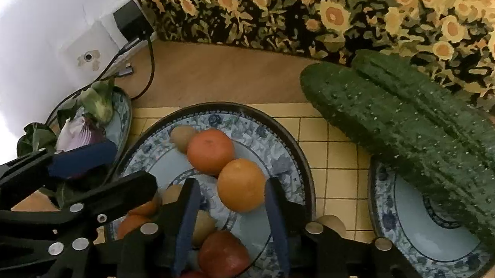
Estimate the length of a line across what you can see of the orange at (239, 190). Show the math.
Actual size ≈ 3.5 cm
Edge pixels: (238, 212), (243, 158)
Apparent size = √((243 − 238)² + (212 − 158)²) = 54 px
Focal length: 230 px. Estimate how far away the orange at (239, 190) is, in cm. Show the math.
Depth = focal length × actual size / apparent size = 230 × 3.5 / 54 = 14.9 cm
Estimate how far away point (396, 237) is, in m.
0.110
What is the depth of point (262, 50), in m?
0.260
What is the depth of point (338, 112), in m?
0.131
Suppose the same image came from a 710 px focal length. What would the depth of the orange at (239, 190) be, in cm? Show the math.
Depth = focal length × actual size / apparent size = 710 × 3.5 / 54 = 46.0 cm
